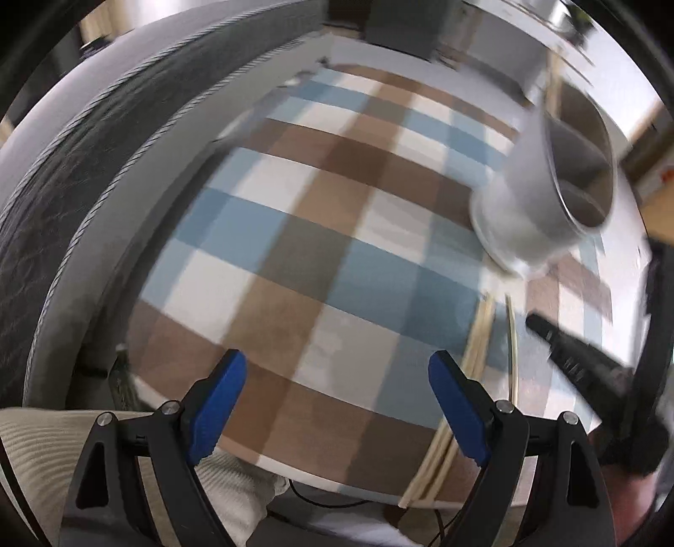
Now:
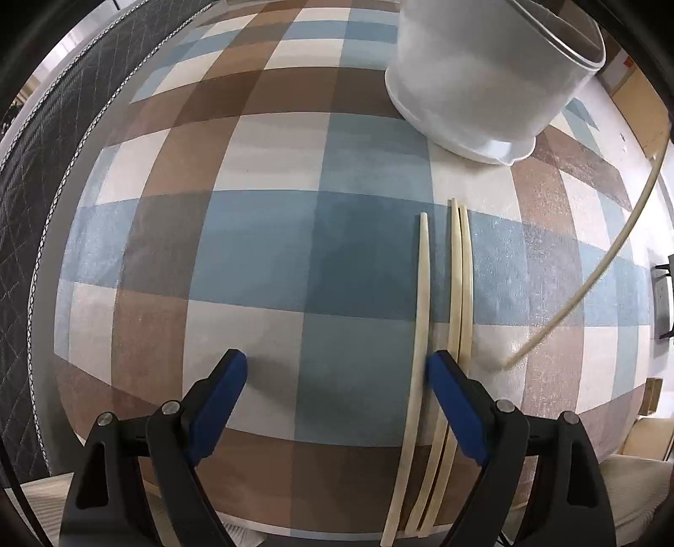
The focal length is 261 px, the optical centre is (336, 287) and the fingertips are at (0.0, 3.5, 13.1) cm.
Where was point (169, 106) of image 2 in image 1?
[312, 145]
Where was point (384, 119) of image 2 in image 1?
[462, 228]
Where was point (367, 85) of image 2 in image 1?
[458, 196]
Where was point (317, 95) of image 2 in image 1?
[426, 194]
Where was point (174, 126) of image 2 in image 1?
[320, 168]
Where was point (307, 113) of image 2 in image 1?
[418, 206]
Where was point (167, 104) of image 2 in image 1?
[311, 143]
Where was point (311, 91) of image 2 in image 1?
[423, 189]
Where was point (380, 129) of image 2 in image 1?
[459, 234]
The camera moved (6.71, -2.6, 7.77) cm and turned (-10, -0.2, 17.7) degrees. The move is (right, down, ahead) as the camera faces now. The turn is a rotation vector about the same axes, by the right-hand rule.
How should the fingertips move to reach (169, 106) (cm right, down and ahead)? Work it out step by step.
Match in image 1: (312, 145)
Lens distortion: too large to triangulate
Depth ≈ 15.0 cm
Right of the camera ≈ -14.6 cm
Down from the camera ≈ -15.8 cm
From the fingertips = (right, down, depth) - fingertips = (-14.6, -15.8, 15.0) - (0.0, 3.5, 13.1) = (-14.6, -19.3, 1.9) cm
Would the fingertips close on that exact spot? no
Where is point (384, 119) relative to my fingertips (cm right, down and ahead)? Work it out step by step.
Match in image 1: (462, 228)
Lens distortion: too large to triangulate
Depth ≈ 14.1 cm
Right of the camera ≈ 3.1 cm
Down from the camera ≈ -10.9 cm
From the fingertips = (right, down, depth) - fingertips = (3.1, -10.9, 14.1) - (0.0, 3.5, 13.1) = (3.1, -14.4, 1.0) cm
Would the fingertips close on that exact spot? no
